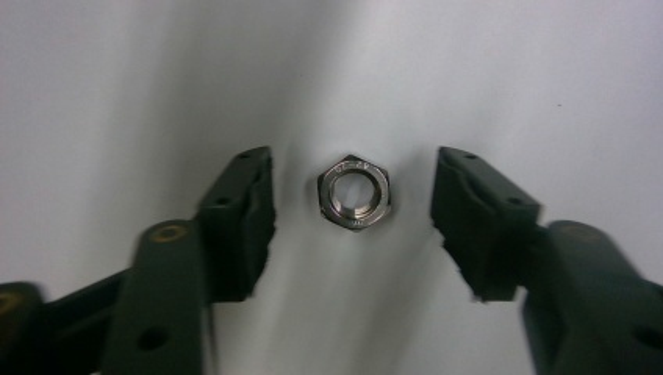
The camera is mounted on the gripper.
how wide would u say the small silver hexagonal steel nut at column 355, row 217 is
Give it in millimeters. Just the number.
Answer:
21
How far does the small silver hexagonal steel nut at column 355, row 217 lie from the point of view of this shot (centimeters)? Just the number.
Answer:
10.4
